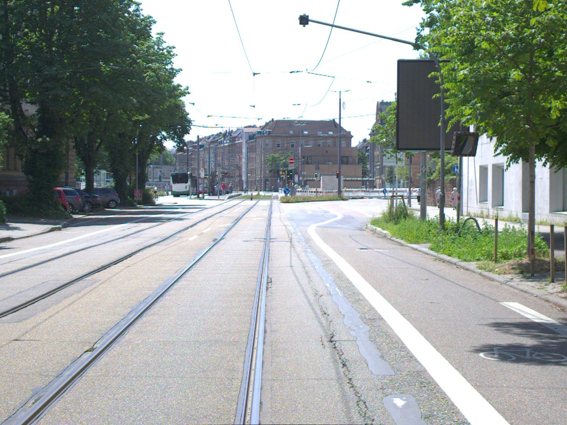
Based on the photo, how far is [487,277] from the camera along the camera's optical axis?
865 inches

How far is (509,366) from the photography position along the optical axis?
10.8m

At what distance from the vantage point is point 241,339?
1238cm

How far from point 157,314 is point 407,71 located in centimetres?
2738

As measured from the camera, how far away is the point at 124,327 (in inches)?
532

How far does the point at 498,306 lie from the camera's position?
53.3 feet

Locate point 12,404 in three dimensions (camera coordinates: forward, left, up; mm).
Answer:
(8624, 1923, -1359)

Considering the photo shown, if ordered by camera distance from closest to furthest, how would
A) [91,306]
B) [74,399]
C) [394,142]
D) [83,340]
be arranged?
[74,399]
[83,340]
[91,306]
[394,142]

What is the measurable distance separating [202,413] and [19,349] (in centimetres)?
364

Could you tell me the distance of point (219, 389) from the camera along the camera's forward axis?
9.35m

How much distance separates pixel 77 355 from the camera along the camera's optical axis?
1116cm

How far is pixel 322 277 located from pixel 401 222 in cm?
2524

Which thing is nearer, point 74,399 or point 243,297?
point 74,399

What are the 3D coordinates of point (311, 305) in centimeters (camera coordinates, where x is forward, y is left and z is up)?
(1591, -36, -121)

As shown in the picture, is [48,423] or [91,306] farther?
[91,306]

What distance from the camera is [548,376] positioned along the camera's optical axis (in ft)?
33.8

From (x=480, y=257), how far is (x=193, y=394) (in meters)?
17.0

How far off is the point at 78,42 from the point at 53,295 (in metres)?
41.6

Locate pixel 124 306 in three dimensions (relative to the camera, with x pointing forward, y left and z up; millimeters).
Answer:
(15772, 2058, -1209)

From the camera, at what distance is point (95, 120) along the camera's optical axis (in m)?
65.1

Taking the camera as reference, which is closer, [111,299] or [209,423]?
[209,423]

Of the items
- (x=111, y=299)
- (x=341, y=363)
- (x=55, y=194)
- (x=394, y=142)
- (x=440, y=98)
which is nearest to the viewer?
(x=341, y=363)

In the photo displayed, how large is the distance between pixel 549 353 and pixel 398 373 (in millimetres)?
2156
